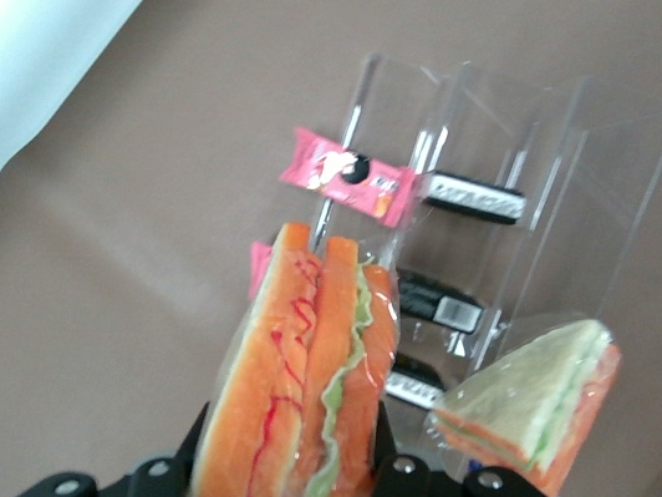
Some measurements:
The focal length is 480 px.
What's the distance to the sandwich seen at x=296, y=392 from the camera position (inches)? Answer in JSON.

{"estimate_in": 5.1}

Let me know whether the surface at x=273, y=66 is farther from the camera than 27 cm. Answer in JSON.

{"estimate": true}

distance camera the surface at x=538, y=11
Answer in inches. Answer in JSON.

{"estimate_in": 19.0}

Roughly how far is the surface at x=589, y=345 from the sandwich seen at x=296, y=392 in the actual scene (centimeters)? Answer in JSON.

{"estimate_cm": 29.5}

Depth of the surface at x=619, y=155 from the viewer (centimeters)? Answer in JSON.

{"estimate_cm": 49.4}

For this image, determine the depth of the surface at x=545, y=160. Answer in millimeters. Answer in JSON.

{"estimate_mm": 500}

